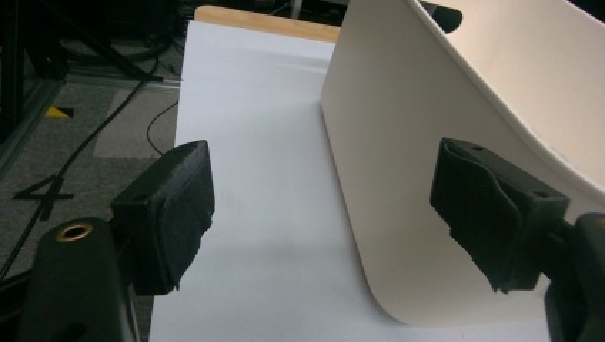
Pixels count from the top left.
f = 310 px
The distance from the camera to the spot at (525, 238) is 7.2 centimetres.
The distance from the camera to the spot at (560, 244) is 6.8 centimetres.
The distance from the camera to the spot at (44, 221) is 81.3 centimetres.
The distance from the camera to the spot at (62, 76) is 114.8 centimetres.
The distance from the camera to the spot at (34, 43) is 105.2 centimetres.
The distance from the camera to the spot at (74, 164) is 94.1 centimetres.
